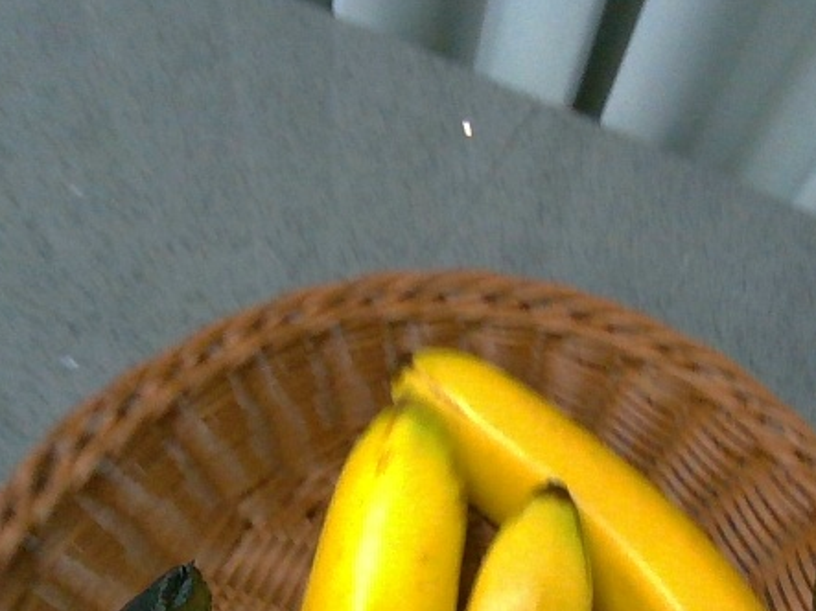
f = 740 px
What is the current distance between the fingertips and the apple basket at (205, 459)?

About 0.146 m straight-line.

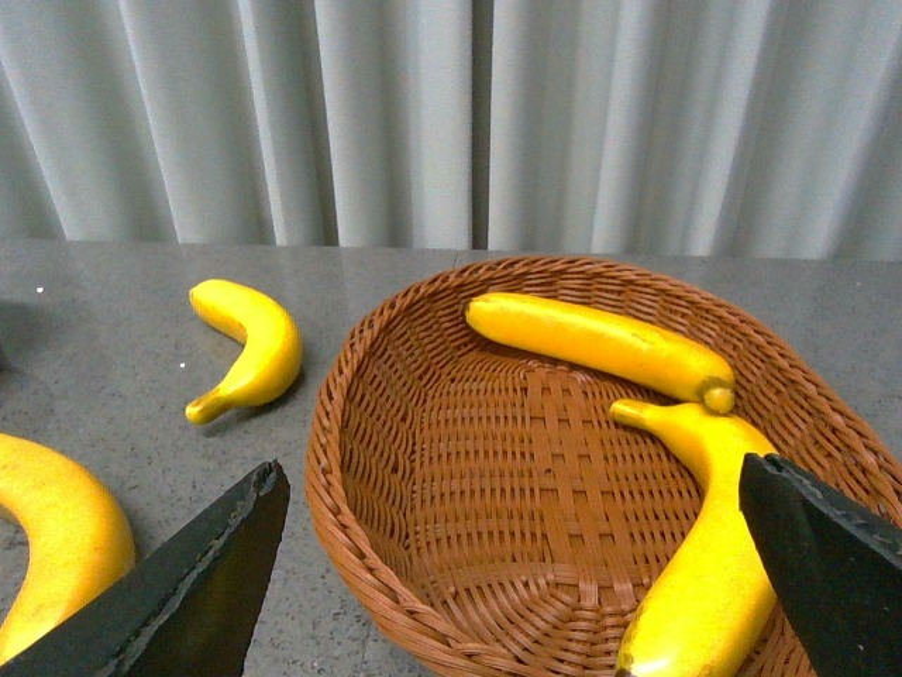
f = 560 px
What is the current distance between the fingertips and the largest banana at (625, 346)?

About 0.280 m straight-line.

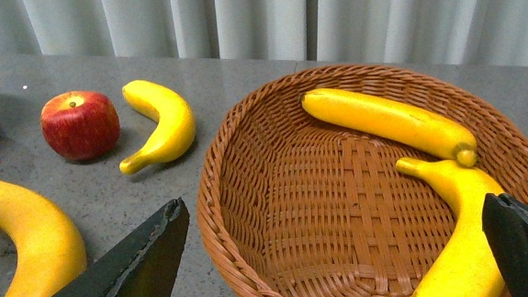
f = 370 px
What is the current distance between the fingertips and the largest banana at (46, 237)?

About 0.230 m straight-line.

